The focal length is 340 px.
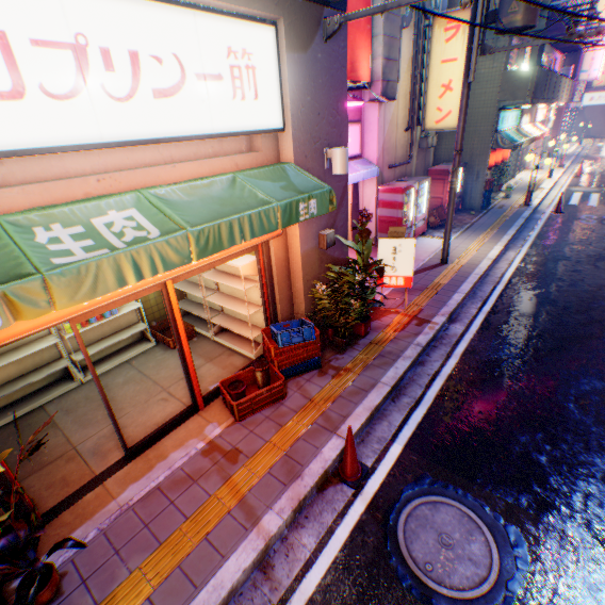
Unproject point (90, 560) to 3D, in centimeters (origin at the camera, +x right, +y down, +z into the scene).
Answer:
(-232, 282, 376)

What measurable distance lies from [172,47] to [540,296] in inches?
368

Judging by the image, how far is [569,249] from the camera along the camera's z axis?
11310 millimetres

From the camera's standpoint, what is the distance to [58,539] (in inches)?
157

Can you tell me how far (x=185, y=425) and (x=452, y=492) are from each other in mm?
3894

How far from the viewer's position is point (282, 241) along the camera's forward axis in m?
6.05

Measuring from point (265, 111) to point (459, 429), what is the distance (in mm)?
5520

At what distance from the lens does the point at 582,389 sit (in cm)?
580

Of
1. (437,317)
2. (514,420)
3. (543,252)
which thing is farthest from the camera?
(543,252)

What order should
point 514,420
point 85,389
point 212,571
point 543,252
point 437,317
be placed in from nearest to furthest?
point 212,571 < point 514,420 < point 85,389 < point 437,317 < point 543,252

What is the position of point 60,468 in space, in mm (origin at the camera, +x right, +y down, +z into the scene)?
(-3428, 2333, 4841)

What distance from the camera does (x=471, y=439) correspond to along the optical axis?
507 cm

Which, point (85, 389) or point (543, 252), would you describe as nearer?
point (85, 389)

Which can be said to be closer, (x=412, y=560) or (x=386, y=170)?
(x=412, y=560)

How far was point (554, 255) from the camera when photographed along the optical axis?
1100 cm

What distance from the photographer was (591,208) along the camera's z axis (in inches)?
612

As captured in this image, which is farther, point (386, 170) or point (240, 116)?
point (386, 170)

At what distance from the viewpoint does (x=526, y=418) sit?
17.5 ft

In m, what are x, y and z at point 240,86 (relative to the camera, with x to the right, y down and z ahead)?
(-0.82, -2.83, 4.41)

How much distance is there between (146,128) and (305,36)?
2930 millimetres

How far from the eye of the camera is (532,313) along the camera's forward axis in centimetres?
799

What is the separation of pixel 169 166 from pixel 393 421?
4.86 metres

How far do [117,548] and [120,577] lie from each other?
34cm
